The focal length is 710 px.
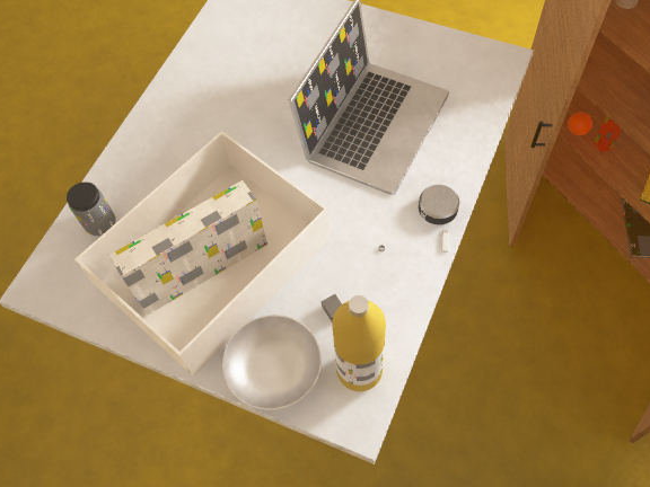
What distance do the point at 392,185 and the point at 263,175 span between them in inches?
11.02

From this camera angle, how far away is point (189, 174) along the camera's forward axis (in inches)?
58.50

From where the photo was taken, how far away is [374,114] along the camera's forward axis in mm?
1634

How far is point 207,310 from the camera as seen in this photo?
1427mm

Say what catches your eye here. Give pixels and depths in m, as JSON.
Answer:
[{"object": "bowl", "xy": [272, 362], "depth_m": 1.366}, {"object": "jar", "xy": [90, 207], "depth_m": 1.438}, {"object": "box", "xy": [192, 247], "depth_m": 1.333}, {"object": "bottle", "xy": [359, 343], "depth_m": 1.124}]

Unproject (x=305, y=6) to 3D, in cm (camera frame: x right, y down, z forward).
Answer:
(-5.1, -61.3, 182.8)

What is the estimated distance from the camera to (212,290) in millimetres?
1448

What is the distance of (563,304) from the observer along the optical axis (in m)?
2.29

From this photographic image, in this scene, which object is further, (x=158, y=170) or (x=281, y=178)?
(x=158, y=170)

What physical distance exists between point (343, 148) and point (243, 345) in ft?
1.67

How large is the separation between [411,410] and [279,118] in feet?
3.32

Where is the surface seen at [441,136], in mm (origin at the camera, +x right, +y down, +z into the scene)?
(266, -243, 1609)

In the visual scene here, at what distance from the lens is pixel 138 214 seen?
1.43 meters

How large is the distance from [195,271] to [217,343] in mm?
154

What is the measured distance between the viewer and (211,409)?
218.1cm

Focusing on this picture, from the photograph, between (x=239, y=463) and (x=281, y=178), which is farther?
(x=239, y=463)

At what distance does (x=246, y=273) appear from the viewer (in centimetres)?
146.3
